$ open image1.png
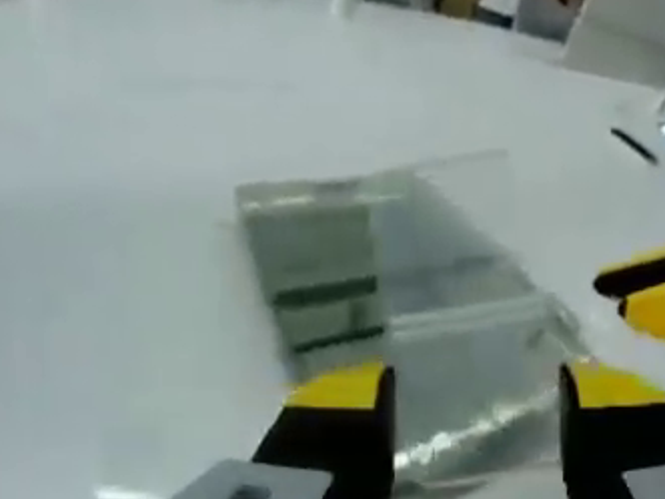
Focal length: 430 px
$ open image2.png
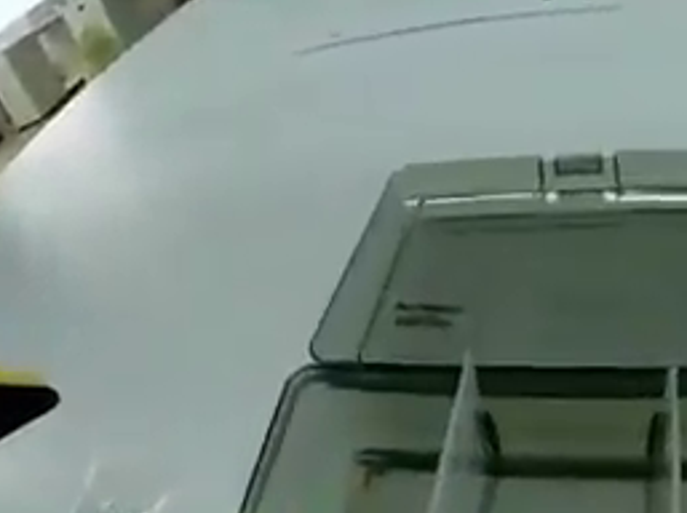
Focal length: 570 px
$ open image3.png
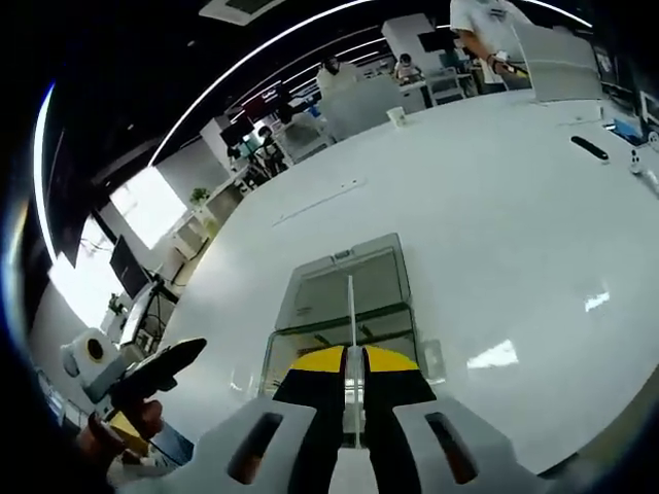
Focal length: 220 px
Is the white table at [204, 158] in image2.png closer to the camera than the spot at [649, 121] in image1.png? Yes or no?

yes

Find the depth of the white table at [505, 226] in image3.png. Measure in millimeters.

around 230 millimetres

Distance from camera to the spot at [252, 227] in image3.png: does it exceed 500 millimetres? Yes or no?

yes

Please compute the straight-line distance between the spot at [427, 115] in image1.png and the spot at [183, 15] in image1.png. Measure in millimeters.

around 544 millimetres

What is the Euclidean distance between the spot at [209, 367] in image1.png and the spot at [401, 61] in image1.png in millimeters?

around 632 millimetres

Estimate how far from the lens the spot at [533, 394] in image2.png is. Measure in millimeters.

around 147 millimetres

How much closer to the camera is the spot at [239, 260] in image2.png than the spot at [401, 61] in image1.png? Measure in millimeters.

390 millimetres

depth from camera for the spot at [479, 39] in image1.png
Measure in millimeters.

around 985 millimetres

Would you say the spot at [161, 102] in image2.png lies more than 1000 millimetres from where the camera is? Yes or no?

no

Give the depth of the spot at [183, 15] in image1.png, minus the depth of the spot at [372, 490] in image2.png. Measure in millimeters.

538 millimetres

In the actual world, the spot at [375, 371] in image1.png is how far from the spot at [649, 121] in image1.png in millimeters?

around 1043 millimetres

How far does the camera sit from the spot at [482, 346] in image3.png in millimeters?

around 157 millimetres

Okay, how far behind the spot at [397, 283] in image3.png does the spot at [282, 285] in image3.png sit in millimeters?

around 152 millimetres

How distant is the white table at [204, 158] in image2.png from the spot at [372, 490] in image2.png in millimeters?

around 308 millimetres

